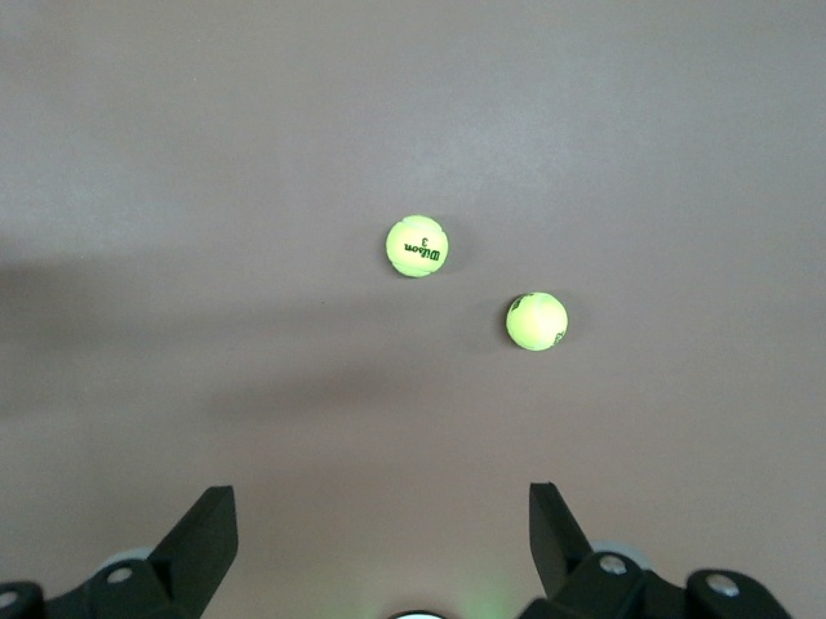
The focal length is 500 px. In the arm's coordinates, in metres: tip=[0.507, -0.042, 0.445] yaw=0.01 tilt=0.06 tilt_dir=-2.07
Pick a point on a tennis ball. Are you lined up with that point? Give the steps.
Tennis ball: at (417, 239)
Where the gripper would land: (414, 296)
Error right in the image ≈ 0.006 m
Error up in the image ≈ 0.072 m
Image right, in the arm's axes = (cos(yaw), sin(yaw)) = (cos(0.01), sin(0.01)) = (1.000, 0.010)
Image up, in the arm's axes = (-sin(yaw), cos(yaw)) = (-0.010, 1.000)
Move = error right × image right + error up × image up = 0.006 × (1.000, 0.010) + 0.072 × (-0.010, 1.000) = (0.005, 0.072) m
New position = tip + move = (0.507, -0.042) + (0.005, 0.072) = (0.512, 0.030) m
Length of the move = √(0.005² + 0.072²) = 0.072 m
Lined up (within 0.02 m)? 0.072 ≥ 0.02, so no
